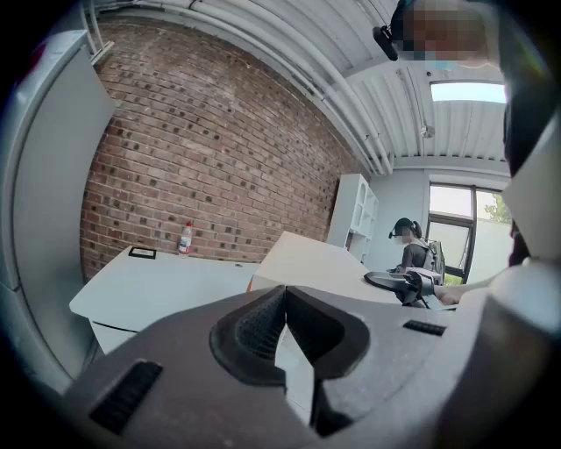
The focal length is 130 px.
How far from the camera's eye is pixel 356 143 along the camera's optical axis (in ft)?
5.264

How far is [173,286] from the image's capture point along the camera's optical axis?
1.482 feet

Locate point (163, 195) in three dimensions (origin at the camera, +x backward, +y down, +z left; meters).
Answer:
(-0.630, -0.168, 0.710)

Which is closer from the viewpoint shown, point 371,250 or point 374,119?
point 374,119

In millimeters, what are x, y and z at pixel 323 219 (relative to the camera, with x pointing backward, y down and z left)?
(-1543, -42, -491)

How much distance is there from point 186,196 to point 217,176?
243 mm

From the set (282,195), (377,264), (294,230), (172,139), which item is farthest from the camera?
(377,264)

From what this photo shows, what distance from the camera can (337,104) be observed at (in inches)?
43.36

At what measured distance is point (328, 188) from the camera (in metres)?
1.523

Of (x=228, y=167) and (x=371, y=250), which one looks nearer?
(x=228, y=167)

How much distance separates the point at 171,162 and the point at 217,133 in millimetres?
359

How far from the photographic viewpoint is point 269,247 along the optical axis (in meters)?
1.151

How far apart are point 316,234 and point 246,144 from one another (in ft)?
3.845

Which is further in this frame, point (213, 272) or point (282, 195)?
point (282, 195)

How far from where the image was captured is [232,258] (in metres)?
0.960

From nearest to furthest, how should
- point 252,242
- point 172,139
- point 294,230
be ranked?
point 172,139, point 252,242, point 294,230

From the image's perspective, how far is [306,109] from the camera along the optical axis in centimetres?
115.1

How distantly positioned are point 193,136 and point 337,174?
62.70 inches

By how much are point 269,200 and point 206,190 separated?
0.489 m

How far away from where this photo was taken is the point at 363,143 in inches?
65.57

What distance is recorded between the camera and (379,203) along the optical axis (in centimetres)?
206.5

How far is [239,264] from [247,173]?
681mm

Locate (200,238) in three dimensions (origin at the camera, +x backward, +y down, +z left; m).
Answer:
(-0.803, 0.106, 0.547)
